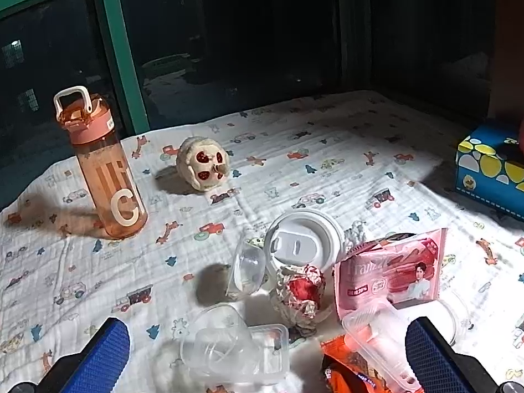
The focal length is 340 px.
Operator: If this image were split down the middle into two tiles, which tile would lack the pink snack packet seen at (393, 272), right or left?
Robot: left
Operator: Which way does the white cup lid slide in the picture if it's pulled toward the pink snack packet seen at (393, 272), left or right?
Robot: right
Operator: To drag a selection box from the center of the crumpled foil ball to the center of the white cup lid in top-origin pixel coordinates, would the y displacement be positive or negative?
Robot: negative
